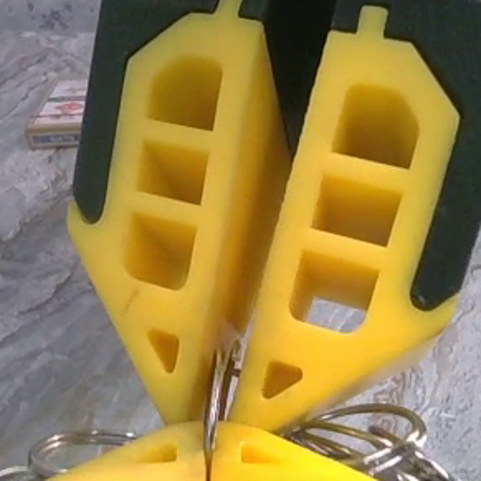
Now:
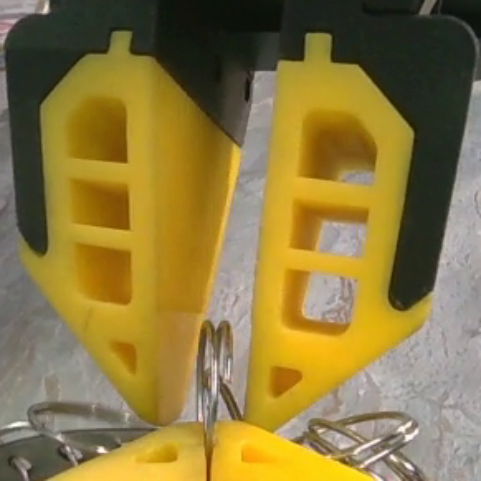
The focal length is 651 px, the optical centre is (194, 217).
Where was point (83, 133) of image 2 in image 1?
moved
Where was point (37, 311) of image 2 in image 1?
[96, 377]
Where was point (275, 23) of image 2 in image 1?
moved
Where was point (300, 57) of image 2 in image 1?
moved
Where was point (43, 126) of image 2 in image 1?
moved
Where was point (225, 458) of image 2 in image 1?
on the gripper
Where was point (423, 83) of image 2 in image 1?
moved
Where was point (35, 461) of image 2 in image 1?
out of view
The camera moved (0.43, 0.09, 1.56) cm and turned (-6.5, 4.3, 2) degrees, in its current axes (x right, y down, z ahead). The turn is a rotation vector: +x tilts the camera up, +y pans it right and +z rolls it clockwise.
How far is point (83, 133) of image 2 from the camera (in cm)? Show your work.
In image 1: it moved, so can't triangulate
Estimated depth ≈ 10.7 cm
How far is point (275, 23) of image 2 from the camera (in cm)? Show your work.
In image 1: it moved, so can't triangulate
Estimated depth ≈ 12.9 cm
